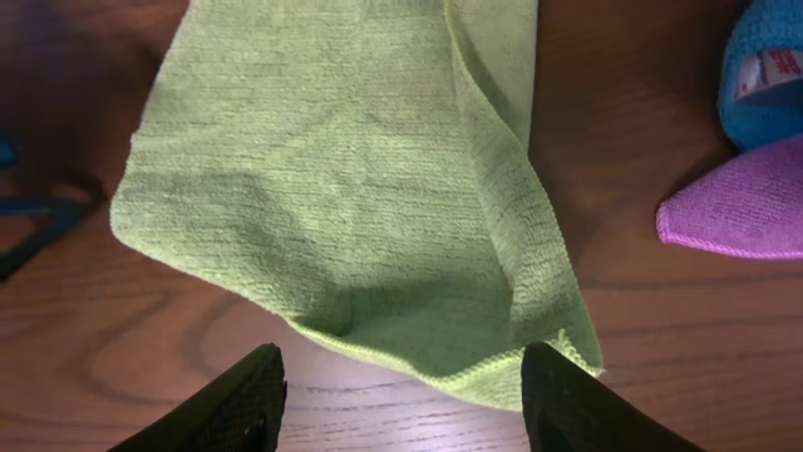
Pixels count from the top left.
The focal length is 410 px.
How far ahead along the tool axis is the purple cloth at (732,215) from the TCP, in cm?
9.8

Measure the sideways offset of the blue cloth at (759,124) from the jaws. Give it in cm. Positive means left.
-16.9

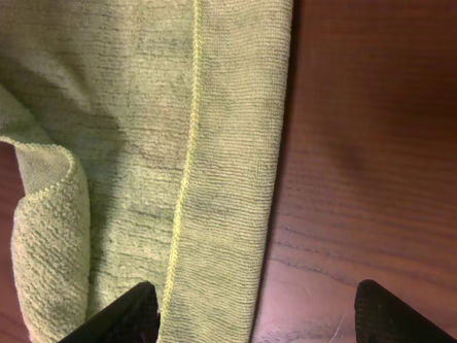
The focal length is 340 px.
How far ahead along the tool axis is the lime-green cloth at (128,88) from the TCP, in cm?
13.9

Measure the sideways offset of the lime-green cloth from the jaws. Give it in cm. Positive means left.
7.8

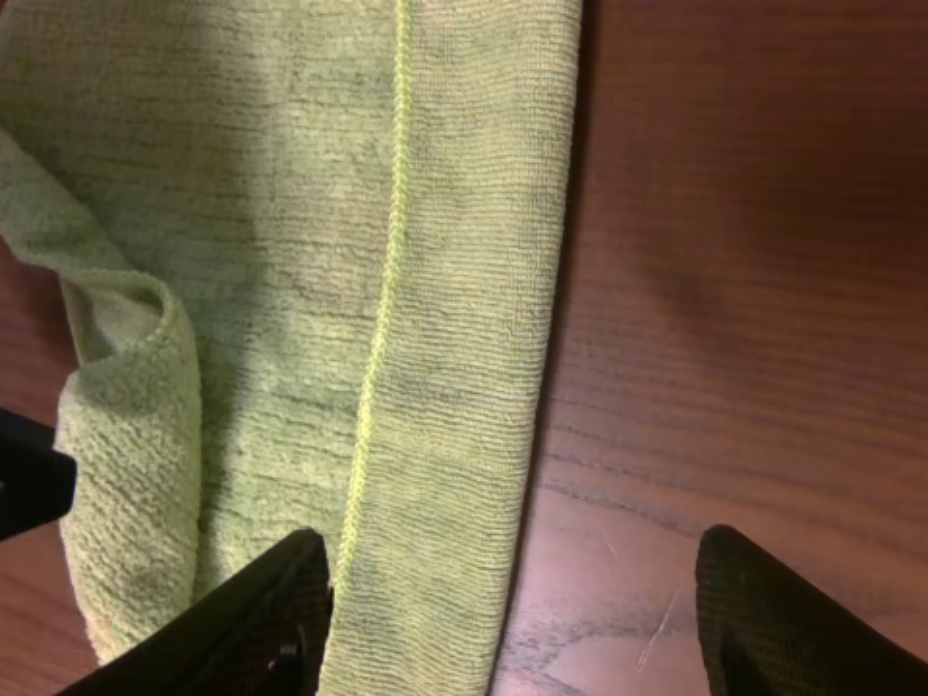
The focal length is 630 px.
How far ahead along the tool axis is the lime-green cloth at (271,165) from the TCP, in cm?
13.9

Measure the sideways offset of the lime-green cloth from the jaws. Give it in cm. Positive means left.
7.8

